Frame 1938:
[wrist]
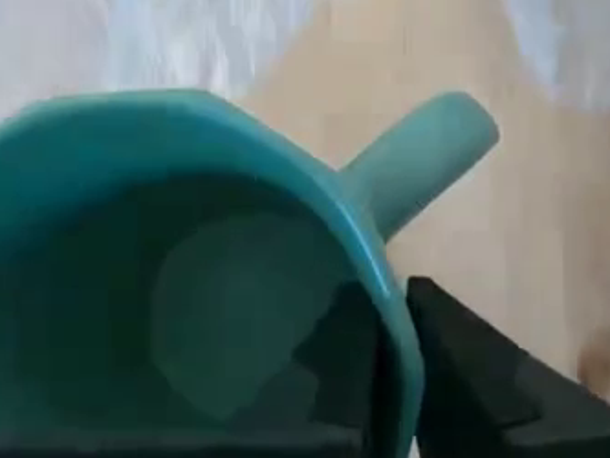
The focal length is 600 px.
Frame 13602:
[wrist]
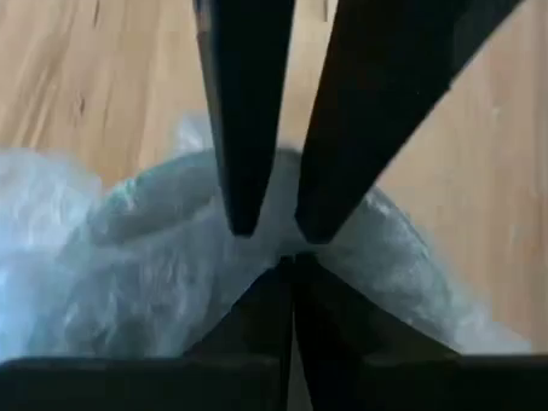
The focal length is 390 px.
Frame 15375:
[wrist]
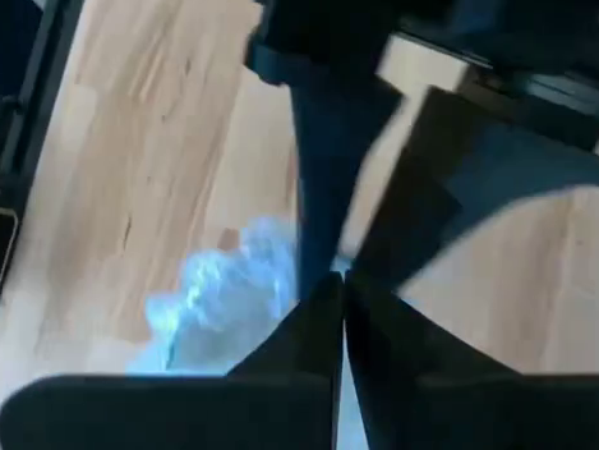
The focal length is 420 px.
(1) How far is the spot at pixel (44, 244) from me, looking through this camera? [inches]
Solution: ~8.9 in.
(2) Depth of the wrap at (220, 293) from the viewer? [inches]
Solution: ~9.0 in.
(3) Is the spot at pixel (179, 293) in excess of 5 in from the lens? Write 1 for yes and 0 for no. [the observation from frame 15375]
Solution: 1
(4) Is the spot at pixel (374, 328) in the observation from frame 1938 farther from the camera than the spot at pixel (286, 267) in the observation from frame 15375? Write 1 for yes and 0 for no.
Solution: 0
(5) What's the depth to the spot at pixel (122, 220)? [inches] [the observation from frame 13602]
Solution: ~4.2 in.
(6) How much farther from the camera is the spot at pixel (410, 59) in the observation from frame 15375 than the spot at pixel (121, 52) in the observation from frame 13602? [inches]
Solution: 2.4 in.
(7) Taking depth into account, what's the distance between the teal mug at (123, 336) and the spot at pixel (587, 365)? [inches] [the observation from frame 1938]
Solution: ~6.0 in.
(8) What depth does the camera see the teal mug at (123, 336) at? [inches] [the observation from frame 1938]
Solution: ~5.6 in.
